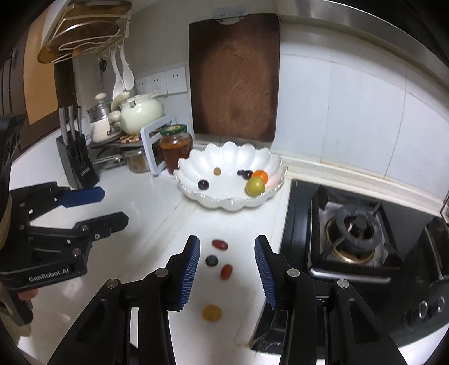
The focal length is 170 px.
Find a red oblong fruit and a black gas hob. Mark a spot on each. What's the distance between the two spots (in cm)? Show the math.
Red oblong fruit: pixel (220, 244), depth ≈ 30.8 cm
Black gas hob: pixel (350, 230), depth ≈ 27.3 cm
Difference in the image plane ≈ 25.8 cm
Depth difference = 30.8 − 27.3 = 3.5 cm
Total distance = √(difference in the image plane² + depth difference²) = √(25.8² + 3.5²) = 26.0 cm
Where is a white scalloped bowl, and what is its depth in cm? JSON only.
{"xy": [233, 159], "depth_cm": 53.7}
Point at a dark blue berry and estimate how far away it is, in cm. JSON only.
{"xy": [211, 261], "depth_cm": 28.1}
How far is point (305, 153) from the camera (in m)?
0.485
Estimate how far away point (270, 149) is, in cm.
52.6
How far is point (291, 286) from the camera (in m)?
0.069
